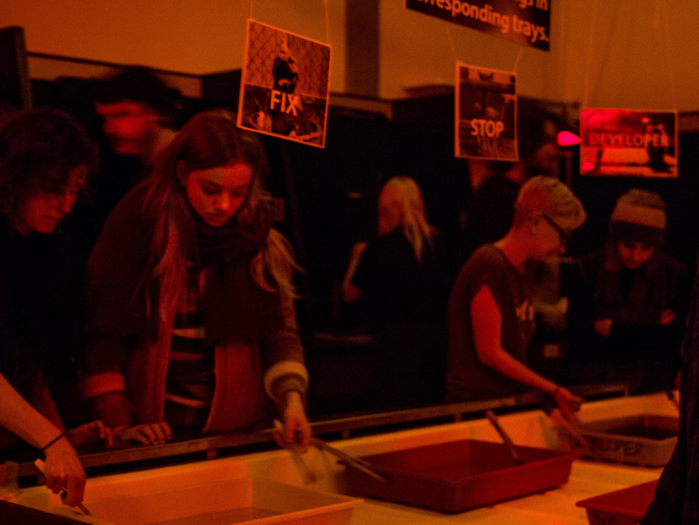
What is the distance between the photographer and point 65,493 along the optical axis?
1.85 m

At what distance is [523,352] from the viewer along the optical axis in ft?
9.99

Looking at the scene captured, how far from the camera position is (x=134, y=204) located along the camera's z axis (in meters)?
2.24

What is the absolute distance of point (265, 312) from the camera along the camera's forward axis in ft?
7.84

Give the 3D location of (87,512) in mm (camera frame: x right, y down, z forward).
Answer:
(-458, 438, 1827)

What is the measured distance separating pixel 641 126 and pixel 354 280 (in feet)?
3.53

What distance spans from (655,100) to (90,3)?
297cm

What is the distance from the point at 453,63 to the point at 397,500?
3.56 m

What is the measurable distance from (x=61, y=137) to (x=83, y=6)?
230cm

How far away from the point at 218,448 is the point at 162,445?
0.13 m

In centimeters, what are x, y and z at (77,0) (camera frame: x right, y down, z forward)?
(-111, -107, 422)

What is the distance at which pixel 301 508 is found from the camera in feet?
6.41

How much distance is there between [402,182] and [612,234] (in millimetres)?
737

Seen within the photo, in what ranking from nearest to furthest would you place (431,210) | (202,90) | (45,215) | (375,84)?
1. (45,215)
2. (202,90)
3. (431,210)
4. (375,84)

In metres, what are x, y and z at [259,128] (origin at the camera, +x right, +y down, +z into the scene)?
(-0.17, -0.25, 1.91)

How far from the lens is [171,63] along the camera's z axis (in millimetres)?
4507

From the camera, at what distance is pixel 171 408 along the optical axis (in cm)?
224

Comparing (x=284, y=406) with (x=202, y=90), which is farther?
(x=202, y=90)

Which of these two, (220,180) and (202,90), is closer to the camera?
(220,180)

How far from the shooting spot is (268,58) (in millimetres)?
1926

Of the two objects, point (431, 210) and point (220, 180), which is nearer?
point (220, 180)

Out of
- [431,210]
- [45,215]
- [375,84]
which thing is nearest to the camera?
[45,215]

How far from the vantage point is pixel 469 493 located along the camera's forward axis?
80.0 inches
